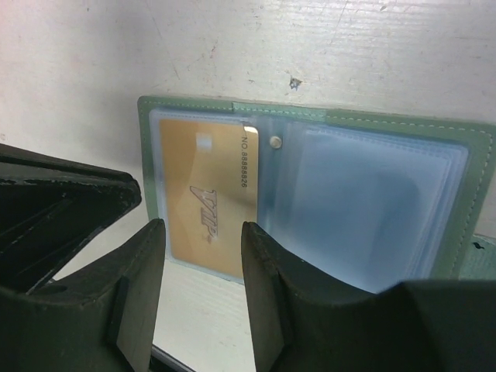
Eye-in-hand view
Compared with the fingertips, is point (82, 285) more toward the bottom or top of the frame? Bottom.
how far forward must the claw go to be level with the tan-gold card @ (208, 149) 1.6 inches forward.
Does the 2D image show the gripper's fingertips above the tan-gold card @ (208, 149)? No.
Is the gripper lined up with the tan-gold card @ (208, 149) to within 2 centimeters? Yes
